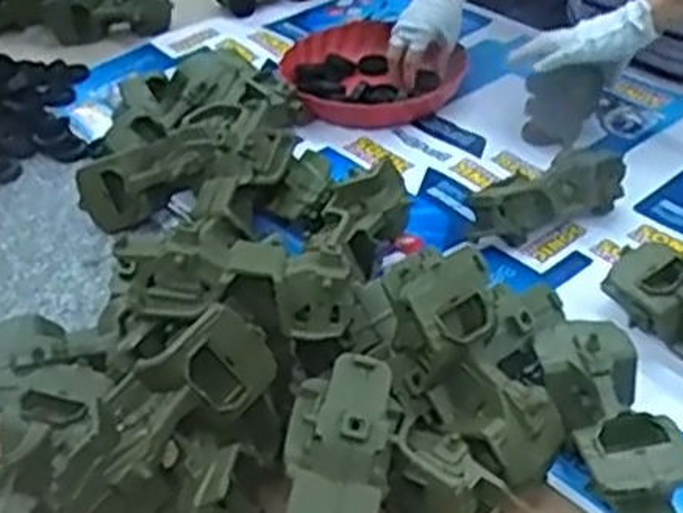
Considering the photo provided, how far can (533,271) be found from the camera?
2.991 feet

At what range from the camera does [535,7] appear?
4.787ft

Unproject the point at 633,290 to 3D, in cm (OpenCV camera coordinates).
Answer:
(25.0, 2.9, 78.6)

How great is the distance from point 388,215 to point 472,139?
23.7cm

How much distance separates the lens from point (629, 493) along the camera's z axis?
2.077 feet

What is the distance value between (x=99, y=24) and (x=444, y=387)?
0.863 meters

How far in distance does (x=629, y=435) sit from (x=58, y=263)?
0.599 meters

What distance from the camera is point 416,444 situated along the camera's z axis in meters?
0.672

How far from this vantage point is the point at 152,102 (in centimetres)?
109.1

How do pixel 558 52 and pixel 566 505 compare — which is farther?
pixel 558 52

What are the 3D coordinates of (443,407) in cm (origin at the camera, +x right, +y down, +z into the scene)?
(7.8, 11.5, 70.8)

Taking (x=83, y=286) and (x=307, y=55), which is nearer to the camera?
(x=83, y=286)

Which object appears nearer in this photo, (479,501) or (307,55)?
(479,501)

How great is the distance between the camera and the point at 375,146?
109.1cm

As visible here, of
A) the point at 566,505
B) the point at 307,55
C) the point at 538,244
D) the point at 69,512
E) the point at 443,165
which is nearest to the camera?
the point at 69,512

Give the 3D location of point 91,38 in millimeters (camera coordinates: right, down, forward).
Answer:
(-356, -310, 1338)

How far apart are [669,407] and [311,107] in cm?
54.8

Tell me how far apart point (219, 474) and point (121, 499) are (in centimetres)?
6.8

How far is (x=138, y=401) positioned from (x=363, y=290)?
0.202m

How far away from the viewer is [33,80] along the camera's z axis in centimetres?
123.5

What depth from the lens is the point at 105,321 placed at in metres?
0.793

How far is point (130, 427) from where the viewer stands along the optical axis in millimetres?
665

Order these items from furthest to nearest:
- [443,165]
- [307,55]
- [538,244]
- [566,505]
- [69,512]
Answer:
[307,55] > [443,165] > [538,244] > [566,505] > [69,512]
